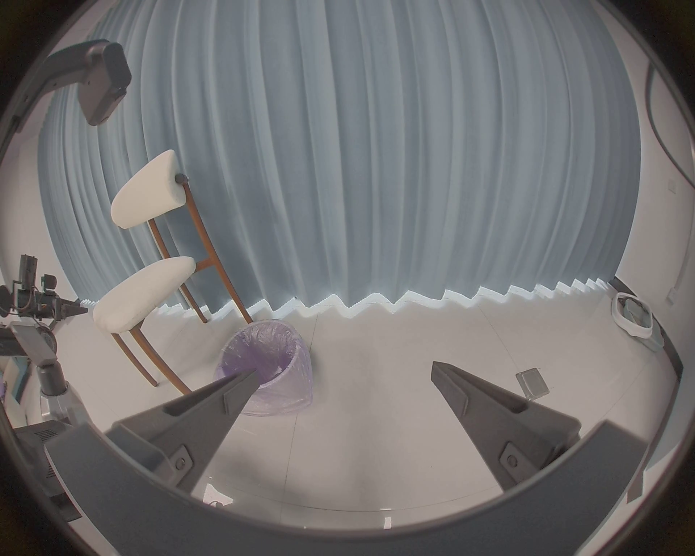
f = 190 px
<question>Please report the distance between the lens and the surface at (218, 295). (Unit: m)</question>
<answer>0.899 m</answer>
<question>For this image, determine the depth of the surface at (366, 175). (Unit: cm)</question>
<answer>62.3 cm</answer>
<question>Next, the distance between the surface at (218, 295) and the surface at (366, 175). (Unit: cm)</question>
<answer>94.0 cm</answer>
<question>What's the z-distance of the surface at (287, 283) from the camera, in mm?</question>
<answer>908 mm</answer>
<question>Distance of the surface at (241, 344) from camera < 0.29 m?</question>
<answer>No</answer>
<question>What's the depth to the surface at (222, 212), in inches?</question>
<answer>27.3 in</answer>
